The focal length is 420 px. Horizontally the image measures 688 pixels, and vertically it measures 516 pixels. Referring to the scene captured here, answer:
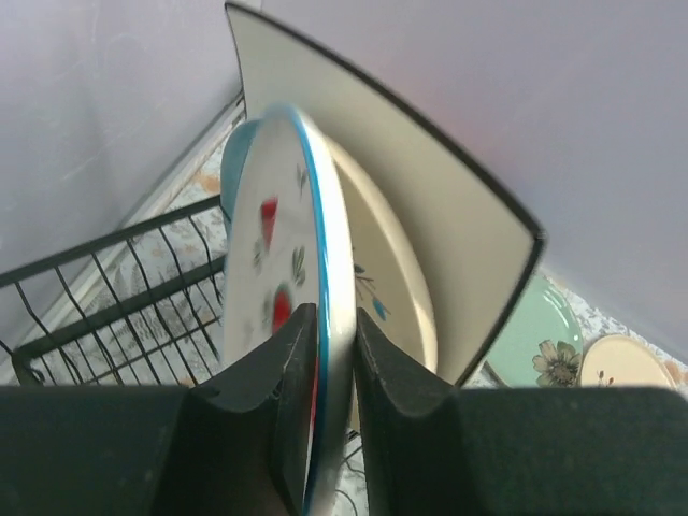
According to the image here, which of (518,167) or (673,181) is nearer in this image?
(673,181)

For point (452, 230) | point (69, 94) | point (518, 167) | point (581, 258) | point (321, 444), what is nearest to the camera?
point (321, 444)

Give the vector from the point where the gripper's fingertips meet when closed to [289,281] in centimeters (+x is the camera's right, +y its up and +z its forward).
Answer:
(-2.0, 0.9, 5.1)

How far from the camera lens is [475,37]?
491 millimetres

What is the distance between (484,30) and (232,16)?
37.2 centimetres

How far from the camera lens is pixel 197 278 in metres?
0.523

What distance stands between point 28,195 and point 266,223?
262mm

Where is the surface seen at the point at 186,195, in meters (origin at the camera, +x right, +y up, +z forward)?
(-0.206, 0.093, 0.582)

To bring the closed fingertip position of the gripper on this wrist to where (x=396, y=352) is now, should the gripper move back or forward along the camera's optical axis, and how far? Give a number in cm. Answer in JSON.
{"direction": "back", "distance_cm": 5.2}

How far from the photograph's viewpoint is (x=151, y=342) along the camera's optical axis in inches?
19.73

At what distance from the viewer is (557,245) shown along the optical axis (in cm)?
69.0

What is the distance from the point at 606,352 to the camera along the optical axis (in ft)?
2.270

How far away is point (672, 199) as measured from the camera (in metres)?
0.537

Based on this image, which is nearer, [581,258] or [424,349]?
[424,349]

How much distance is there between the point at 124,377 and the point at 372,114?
1.456ft

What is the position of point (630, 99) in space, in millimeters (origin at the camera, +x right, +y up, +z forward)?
(332, 183, 468)

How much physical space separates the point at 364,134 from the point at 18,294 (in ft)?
1.364

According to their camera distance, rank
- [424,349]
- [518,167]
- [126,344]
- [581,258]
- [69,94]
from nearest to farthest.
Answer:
[424,349] → [69,94] → [126,344] → [518,167] → [581,258]

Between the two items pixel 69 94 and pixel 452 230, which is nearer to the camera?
pixel 452 230

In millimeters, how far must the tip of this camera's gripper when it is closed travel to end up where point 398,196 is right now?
64

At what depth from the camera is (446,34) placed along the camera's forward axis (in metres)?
0.505

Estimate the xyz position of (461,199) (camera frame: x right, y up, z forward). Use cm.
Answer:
(4.6, 2.3, 15.5)

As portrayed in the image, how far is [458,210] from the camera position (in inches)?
6.24

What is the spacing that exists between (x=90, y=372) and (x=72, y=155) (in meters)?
0.241

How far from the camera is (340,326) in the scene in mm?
123

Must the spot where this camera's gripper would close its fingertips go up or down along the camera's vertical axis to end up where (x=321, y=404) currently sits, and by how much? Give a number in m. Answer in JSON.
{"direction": "down", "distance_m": 0.022}

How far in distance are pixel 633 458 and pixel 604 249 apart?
0.738m
